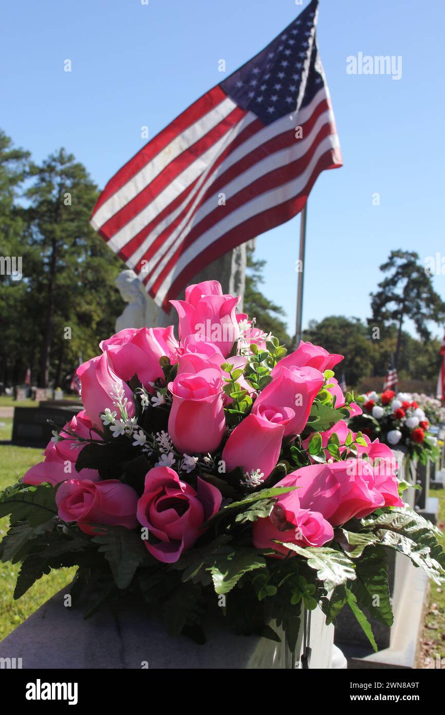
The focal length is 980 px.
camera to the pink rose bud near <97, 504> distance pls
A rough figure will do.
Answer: 890 millimetres.
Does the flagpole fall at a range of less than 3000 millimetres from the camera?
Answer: Yep.
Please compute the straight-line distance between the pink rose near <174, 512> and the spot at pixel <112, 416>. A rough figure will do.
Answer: 104 millimetres.
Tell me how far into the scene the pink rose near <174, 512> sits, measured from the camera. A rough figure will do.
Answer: 879 millimetres.
